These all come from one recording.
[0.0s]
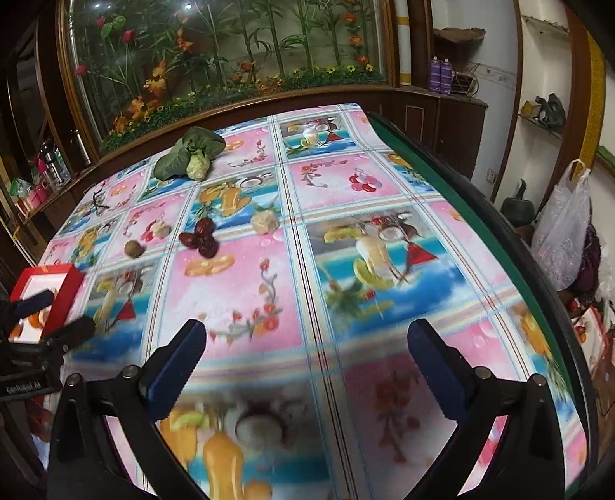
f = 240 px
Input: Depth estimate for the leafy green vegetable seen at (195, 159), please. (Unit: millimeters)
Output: ~325 mm.
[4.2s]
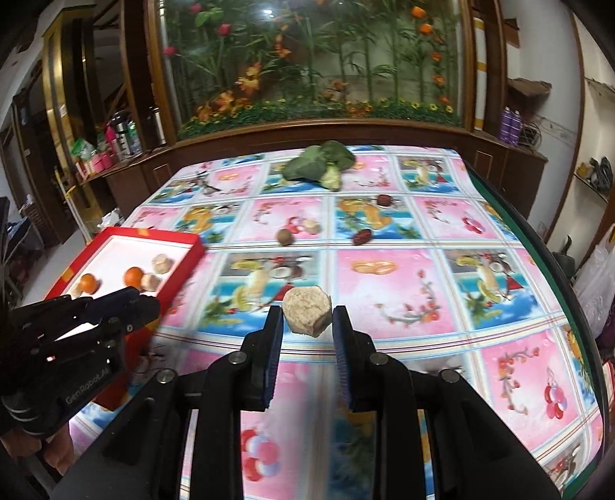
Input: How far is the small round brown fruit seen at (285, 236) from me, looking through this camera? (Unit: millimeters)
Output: ~297 mm.
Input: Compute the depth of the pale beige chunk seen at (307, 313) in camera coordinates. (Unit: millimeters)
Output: ~118 mm.
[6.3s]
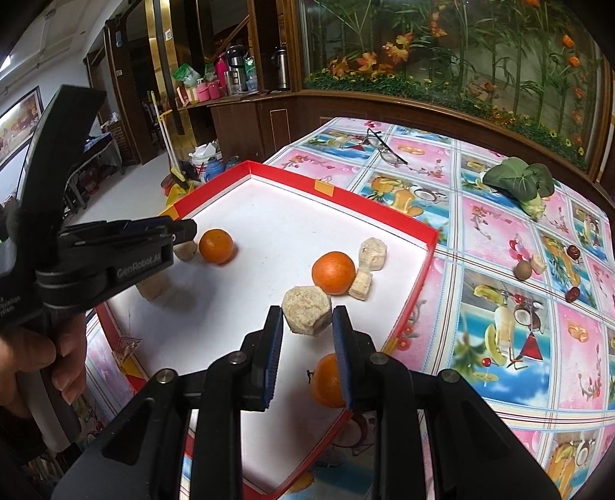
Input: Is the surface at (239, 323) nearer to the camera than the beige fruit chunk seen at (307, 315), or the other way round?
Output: The beige fruit chunk seen at (307, 315).
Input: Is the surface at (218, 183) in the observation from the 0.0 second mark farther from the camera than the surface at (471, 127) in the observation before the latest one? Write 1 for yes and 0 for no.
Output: 0
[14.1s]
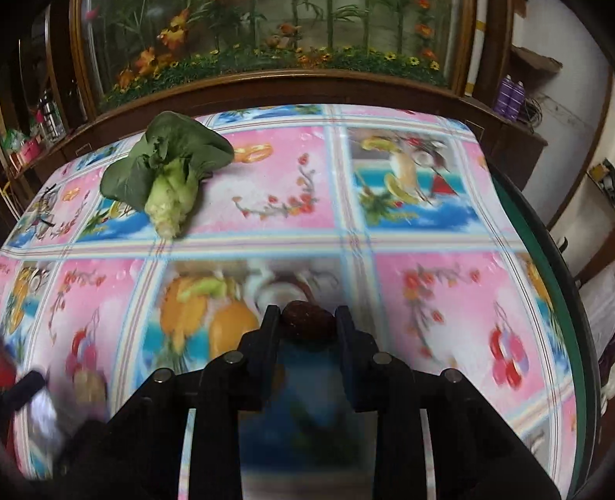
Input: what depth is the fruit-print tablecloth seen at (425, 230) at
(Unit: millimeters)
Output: ~166 mm.
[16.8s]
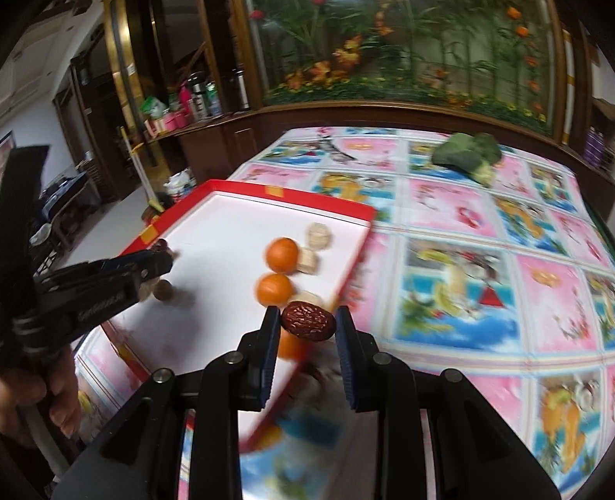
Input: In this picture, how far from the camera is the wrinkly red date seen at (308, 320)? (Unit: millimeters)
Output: ~118 mm.
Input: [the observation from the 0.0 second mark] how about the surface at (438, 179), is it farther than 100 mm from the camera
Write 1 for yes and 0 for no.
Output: 1
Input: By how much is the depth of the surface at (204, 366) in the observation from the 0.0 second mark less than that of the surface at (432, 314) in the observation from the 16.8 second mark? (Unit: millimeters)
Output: 30 mm.
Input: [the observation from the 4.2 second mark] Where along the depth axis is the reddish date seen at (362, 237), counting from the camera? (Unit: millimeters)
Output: ~289 mm.
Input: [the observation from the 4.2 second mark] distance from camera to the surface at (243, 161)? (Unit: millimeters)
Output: ~539 mm.
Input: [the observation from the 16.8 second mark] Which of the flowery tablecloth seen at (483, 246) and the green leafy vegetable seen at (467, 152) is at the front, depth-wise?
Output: The flowery tablecloth.
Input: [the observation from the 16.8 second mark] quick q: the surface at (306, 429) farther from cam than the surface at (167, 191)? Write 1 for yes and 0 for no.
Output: 0
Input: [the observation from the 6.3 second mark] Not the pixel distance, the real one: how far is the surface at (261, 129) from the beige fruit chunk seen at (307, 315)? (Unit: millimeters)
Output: ~1357 mm.
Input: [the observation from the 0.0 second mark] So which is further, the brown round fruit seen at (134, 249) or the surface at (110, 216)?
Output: The surface at (110, 216).
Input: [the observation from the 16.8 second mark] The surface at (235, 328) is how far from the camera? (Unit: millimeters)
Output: ~181 mm.
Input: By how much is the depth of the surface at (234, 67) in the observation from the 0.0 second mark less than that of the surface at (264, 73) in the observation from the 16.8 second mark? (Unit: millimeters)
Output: 206 mm.
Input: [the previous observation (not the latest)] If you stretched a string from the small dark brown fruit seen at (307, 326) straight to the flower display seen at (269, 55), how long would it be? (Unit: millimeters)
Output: ~995 mm.
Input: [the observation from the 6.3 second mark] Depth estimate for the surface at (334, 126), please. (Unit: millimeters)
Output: ~473 mm.
